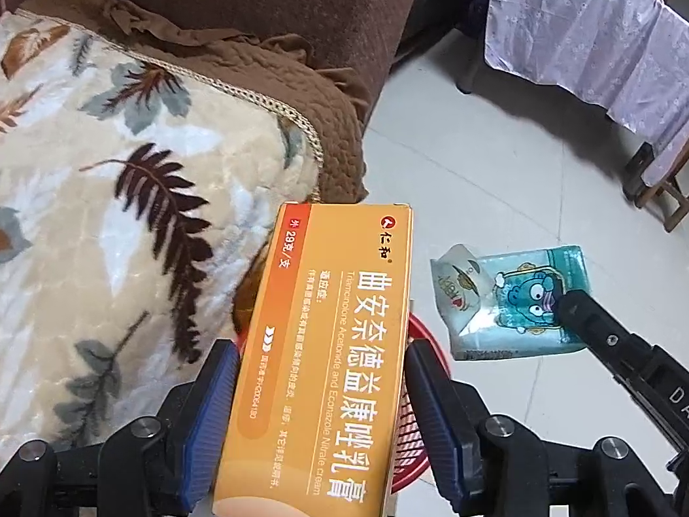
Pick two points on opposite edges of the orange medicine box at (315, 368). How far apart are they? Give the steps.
Real size ~ 4.4 cm
Edges: (241, 360), (401, 379)
Apparent size = sqrt((401 - 241)**2 + (379 - 360)**2) = 161 px
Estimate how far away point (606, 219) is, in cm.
117.9
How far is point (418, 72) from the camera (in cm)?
149.1
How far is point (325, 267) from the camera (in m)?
0.12
